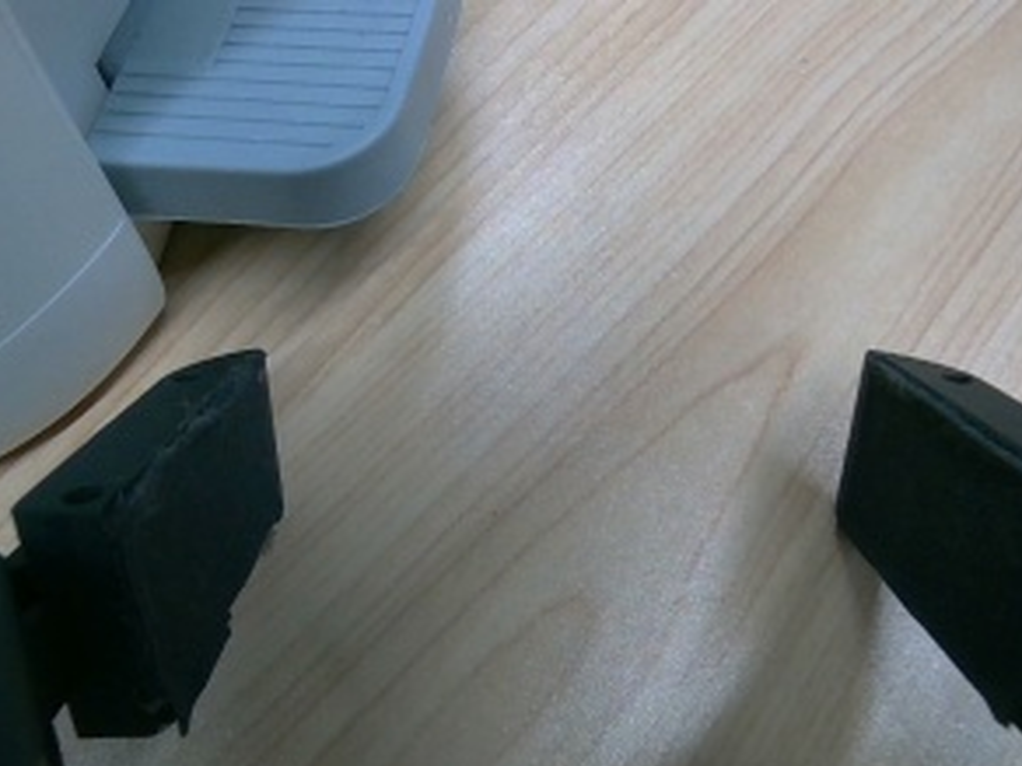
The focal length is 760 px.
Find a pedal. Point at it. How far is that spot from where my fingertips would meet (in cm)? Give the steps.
Where the fingertips would meet: at (579, 433), depth ≈ 11.2 cm
Pedal: at (278, 106), depth ≈ 9.3 cm
Ahead = object depth - fingertip depth = 9.3 - 11.2 = -1.9 cm
Right of the fingertips ≈ -3.8 cm
Down from the fingertips ≈ -4.0 cm
Total distance = √(ahead² + right² + down²) = √((-1.9)² + (-3.8)² + (-4.0)²) = 5.8 cm
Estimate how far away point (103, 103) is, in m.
0.093
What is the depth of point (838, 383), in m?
0.112
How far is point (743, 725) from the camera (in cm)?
9.2
